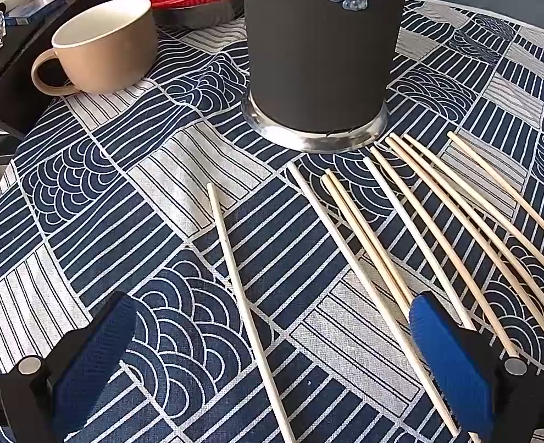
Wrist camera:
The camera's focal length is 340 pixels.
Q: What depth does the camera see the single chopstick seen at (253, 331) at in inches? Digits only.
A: 6.5
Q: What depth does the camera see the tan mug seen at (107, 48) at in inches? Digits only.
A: 8.8
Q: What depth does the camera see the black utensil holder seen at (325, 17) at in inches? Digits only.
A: 6.0
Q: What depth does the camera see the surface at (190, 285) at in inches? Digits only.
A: 7.0
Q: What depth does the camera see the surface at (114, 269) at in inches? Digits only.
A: 7.2
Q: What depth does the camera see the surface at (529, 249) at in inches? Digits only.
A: 7.2
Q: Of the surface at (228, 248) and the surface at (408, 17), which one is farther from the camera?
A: surface at (408, 17)
